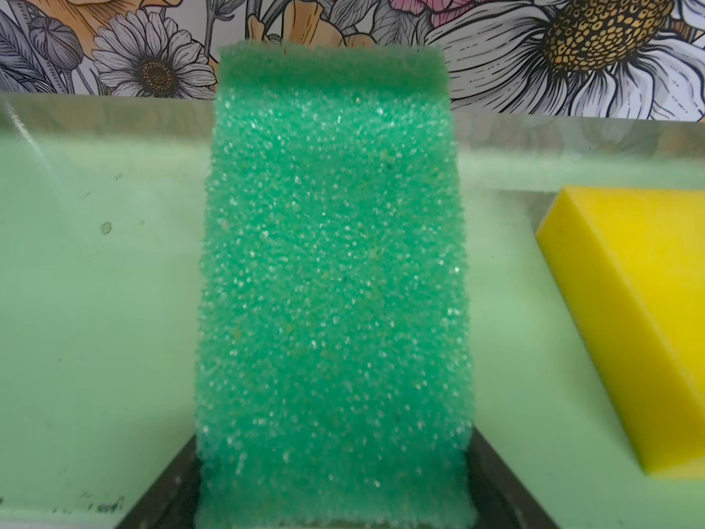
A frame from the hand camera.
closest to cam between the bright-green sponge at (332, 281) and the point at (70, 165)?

The bright-green sponge at (332, 281).

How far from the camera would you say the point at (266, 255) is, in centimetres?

8.6 centimetres.

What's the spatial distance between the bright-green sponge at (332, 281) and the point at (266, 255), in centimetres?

1.7 centimetres.

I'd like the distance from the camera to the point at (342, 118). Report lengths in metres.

0.094 metres.

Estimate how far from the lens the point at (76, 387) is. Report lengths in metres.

0.109 metres.

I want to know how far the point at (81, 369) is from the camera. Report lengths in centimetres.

11.3 centimetres.

